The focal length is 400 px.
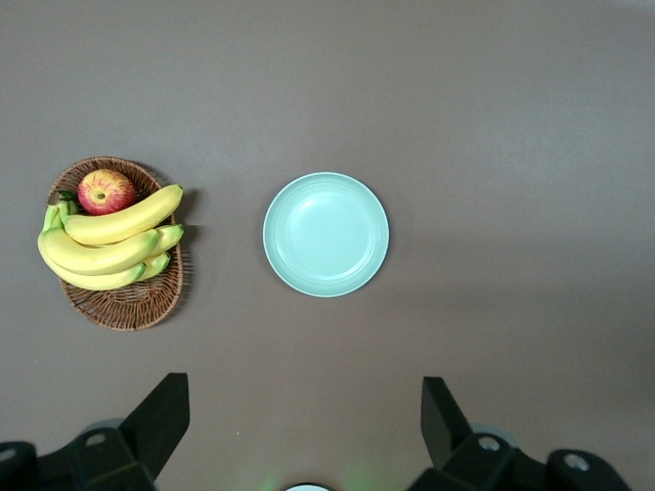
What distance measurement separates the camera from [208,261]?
660 mm

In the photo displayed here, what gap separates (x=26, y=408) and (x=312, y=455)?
1.701 ft

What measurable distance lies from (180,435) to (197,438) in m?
0.658

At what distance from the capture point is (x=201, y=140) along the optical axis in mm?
629

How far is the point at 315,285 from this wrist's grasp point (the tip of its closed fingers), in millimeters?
484

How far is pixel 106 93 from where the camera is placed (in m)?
0.617

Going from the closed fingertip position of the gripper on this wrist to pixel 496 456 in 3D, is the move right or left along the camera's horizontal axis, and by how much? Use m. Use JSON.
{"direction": "right", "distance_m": 0.052}

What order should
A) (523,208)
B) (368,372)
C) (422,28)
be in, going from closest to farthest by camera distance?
(422,28) < (523,208) < (368,372)

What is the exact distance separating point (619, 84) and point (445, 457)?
72.4 cm

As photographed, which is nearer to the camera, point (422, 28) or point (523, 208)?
point (422, 28)

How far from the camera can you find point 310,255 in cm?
65.1

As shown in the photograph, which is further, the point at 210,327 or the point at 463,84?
the point at 210,327

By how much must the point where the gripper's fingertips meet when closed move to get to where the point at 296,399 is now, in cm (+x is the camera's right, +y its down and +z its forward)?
(-5.0, 20.1, 53.2)

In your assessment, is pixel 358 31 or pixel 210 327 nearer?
pixel 358 31

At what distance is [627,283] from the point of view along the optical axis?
0.664 metres

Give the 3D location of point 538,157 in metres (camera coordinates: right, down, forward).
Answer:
(0.334, -0.149, 0.632)

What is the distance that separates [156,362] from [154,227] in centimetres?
24.6

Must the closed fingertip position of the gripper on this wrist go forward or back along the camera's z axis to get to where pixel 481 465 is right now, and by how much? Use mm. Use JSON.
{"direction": "back", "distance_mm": 68}

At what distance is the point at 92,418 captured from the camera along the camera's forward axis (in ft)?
2.311

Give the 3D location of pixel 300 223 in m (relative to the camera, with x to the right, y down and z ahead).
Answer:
(-0.049, -0.043, 0.644)

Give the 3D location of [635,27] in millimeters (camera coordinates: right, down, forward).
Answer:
(463, -339, 601)

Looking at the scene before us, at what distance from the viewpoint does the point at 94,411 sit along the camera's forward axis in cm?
70.3

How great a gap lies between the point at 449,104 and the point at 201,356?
1.926ft

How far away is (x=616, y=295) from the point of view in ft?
2.188

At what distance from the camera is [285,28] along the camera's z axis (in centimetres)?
60.3

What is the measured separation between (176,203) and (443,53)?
18.39 inches

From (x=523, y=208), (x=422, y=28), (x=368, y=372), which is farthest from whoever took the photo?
(x=368, y=372)
